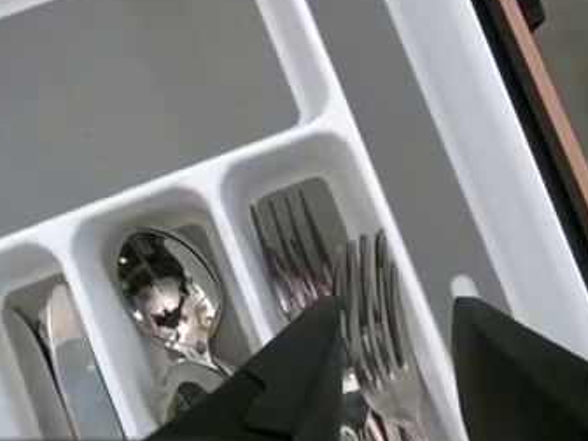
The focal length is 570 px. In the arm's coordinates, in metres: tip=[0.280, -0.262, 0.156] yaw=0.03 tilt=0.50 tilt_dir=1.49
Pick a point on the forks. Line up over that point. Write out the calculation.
Forks: at (373, 296)
Where the gripper would land: (348, 317)
Offset right in the picture ≈ 0.009 m
Offset up in the picture ≈ 0.009 m
Picture right, in the arm's axes = (cos(yaw), sin(yaw)) = (cos(0.03), sin(0.03)) = (1.000, 0.030)
Picture up, in the arm's axes = (-sin(yaw), cos(yaw)) = (-0.030, 1.000)
Move = offset right × picture right + offset up × picture up = 0.009 × (1.000, 0.030) + 0.009 × (-0.030, 1.000) = (0.009, 0.009) m
Target = tip + move = (0.280, -0.262) + (0.009, 0.009) = (0.289, -0.253) m
Length of the move = √(0.009² + 0.009²) = 0.013 m
Lined up before moving (within 0.02 m)? 0.013 < 0.02, so yes
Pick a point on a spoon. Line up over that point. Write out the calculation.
Spoon: at (165, 296)
Where the gripper would land: (348, 317)
Offset right in the picture ≈ -0.075 m
Offset up in the picture ≈ 0.009 m
Picture right, in the arm's axes = (cos(yaw), sin(yaw)) = (cos(0.03), sin(0.03)) = (1.000, 0.030)
Picture up, in the arm's axes = (-sin(yaw), cos(yaw)) = (-0.030, 1.000)
Move = offset right × picture right + offset up × picture up = -0.075 × (1.000, 0.030) + 0.009 × (-0.030, 1.000) = (-0.075, 0.007) m
Target = tip + move = (0.280, -0.262) + (-0.075, 0.007) = (0.205, -0.255) m
Length of the move = √((-0.075)² + 0.007²) = 0.075 m
Lined up before moving (within 0.02 m)? 0.075 ≥ 0.02, so no
